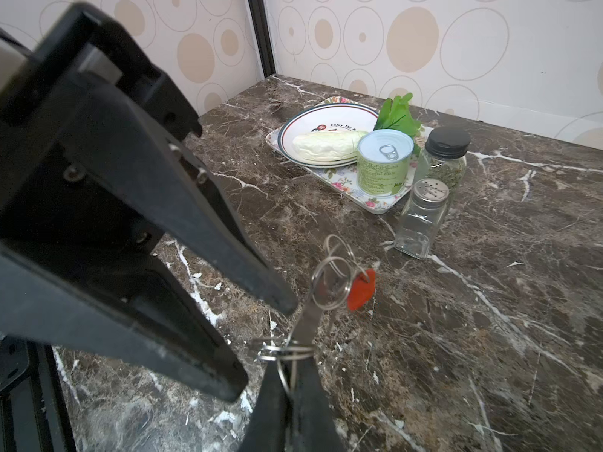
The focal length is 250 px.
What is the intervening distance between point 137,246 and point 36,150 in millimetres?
55

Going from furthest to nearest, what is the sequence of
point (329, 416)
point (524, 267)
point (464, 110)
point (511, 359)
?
point (464, 110) > point (524, 267) > point (511, 359) > point (329, 416)

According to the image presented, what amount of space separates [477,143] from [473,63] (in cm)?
15.1

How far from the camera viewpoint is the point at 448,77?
0.510 metres

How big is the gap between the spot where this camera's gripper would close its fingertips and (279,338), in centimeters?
19.7

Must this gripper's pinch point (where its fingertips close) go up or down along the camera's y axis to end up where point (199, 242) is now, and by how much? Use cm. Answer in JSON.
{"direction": "up", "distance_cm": 4.5}

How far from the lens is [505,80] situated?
0.456 meters

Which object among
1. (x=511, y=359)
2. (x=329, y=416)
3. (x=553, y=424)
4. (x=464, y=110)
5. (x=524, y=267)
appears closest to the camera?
(x=329, y=416)

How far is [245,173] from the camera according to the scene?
0.475 meters

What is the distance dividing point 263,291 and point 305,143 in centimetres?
38.4

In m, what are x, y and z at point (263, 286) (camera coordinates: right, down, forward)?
(-0.012, 0.017, 0.077)

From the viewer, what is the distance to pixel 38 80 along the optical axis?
0.237 feet

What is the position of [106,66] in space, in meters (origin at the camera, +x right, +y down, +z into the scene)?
(-0.065, -0.050, 0.081)

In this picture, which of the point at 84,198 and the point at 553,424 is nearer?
the point at 84,198

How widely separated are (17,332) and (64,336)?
0.036 feet

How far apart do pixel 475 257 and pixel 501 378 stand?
4.87 inches

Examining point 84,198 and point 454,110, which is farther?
point 454,110

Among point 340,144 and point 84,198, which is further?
point 340,144

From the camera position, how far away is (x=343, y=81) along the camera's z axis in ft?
2.189

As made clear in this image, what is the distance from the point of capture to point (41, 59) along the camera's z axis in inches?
2.81

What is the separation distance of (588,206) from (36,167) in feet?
1.682

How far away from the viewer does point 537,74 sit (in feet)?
1.397

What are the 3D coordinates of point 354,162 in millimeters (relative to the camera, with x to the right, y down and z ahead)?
(85, -97, 411)

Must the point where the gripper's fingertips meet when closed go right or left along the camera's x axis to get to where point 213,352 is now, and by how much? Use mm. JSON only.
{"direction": "left", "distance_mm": 26}

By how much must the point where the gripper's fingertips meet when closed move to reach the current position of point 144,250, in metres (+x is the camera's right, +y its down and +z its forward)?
(-0.071, -0.039, 0.024)

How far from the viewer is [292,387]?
0.076 metres

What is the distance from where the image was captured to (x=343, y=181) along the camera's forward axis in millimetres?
419
